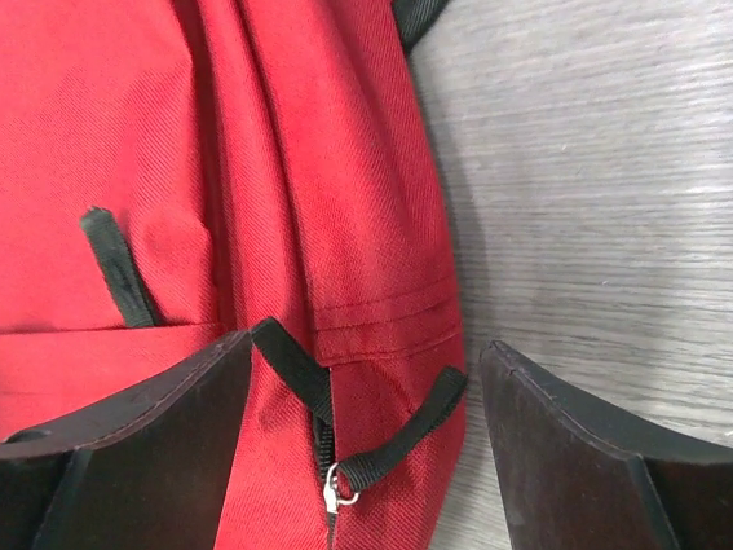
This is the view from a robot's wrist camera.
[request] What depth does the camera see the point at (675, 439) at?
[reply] 7.4 centimeters
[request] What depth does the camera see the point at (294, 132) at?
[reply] 15.3 centimeters
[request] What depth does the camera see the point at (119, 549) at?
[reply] 7.4 centimeters
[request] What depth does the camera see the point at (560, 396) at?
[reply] 9.5 centimeters
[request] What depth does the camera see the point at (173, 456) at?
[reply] 9.3 centimeters
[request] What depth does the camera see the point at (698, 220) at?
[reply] 15.1 centimeters
